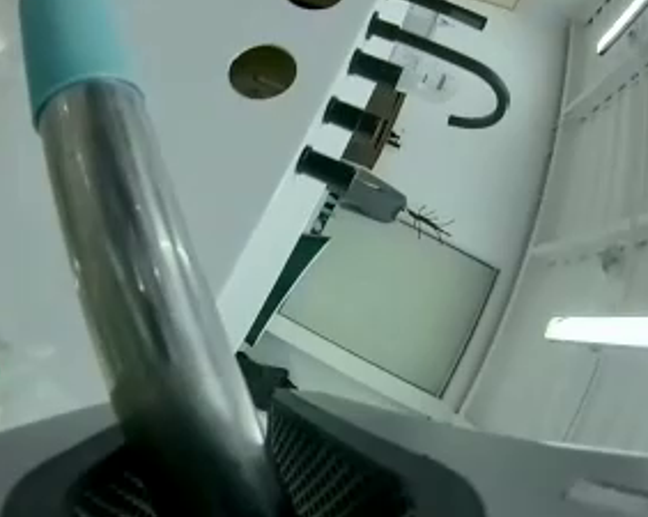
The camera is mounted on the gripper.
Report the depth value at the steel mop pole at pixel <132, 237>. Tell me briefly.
Around 80 millimetres.
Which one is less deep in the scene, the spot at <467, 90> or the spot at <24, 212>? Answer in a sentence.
The spot at <24, 212> is closest.
